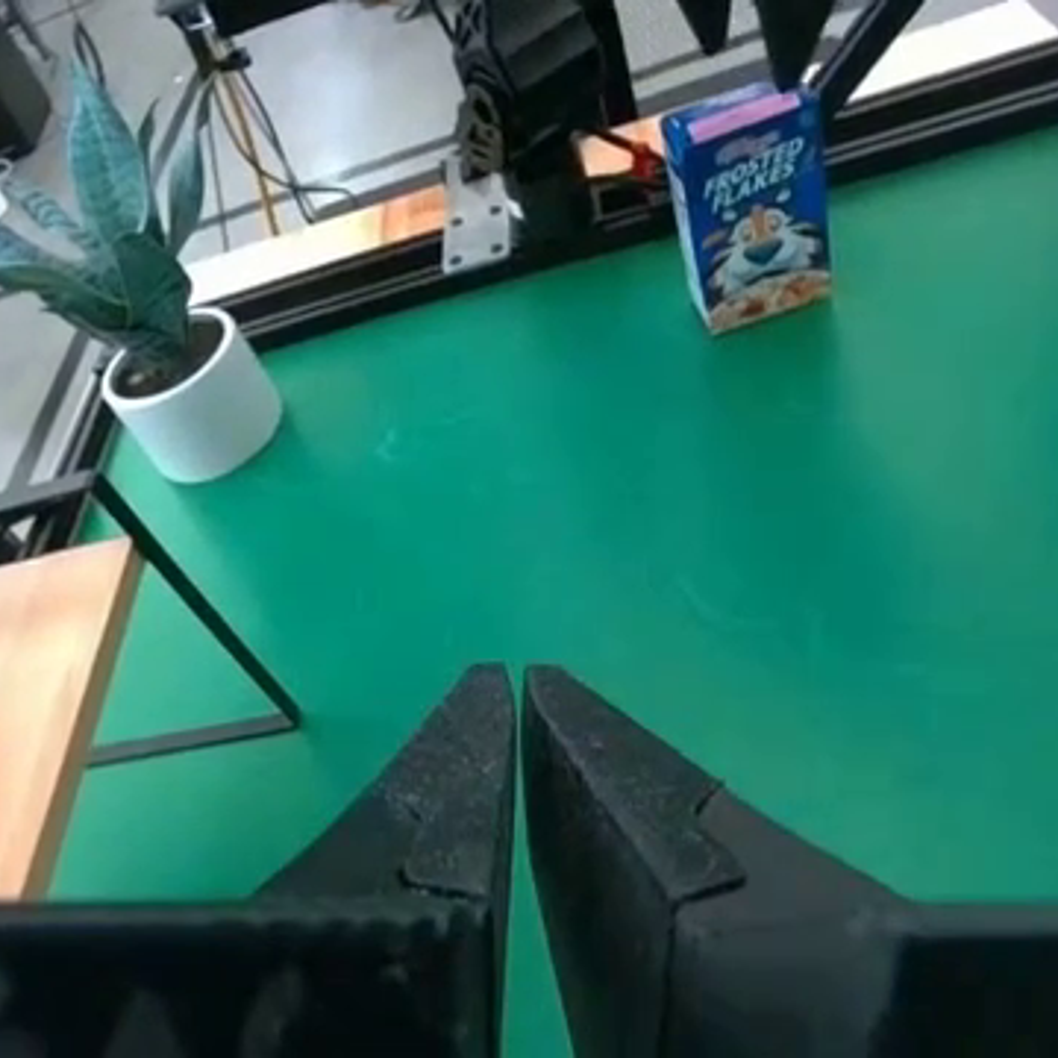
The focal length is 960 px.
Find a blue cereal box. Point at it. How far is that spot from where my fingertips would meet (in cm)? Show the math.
Where the fingertips would meet: at (517, 705), depth ≈ 11.0 cm
Blue cereal box: at (745, 136), depth ≈ 48.2 cm
Ahead = object depth - fingertip depth = 48.2 - 11.0 = 37.2 cm
Right of the fingertips ≈ 15.1 cm
Down from the fingertips ≈ -22.4 cm
Total distance = √(ahead² + right² + down²) = √(37.2² + 15.1² + (-22.4)²) = 46.0 cm
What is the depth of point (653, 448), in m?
0.522
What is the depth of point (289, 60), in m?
3.791
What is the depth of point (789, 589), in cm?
43.3
